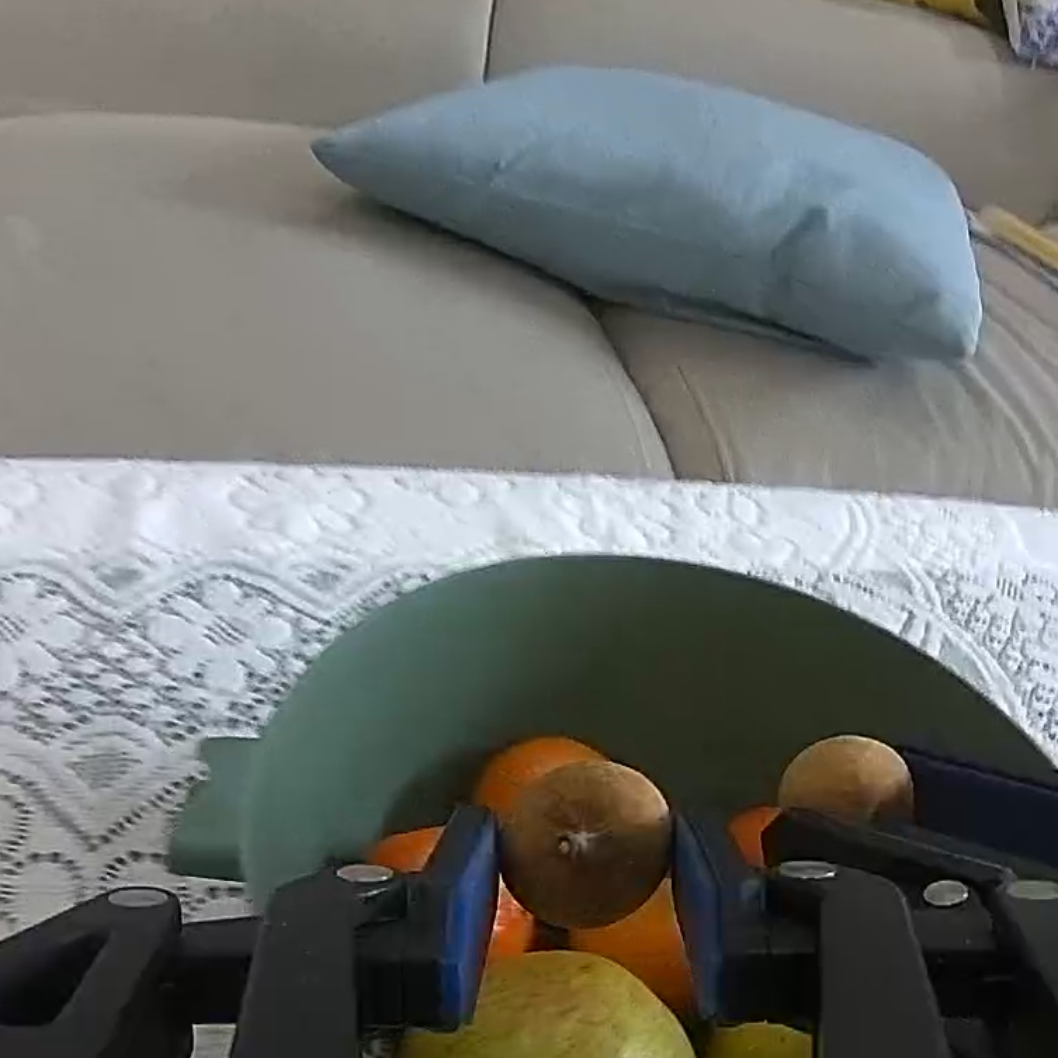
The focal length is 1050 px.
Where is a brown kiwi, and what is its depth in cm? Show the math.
Position in the image: (586, 829)
Edge pixels: (585, 762), (585, 928)
Size in the image = 928 − 762 = 166 px
True size ≈ 2.5 cm
Distance = focal length × true size / size in the image = 1050 × 2.5 / 166 = 15.8 cm
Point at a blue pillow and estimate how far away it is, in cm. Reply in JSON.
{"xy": [663, 194], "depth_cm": 62.8}
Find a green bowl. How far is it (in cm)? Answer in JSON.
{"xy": [696, 677], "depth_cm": 29.7}
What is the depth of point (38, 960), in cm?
8.0
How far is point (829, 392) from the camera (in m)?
0.64
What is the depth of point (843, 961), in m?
0.09
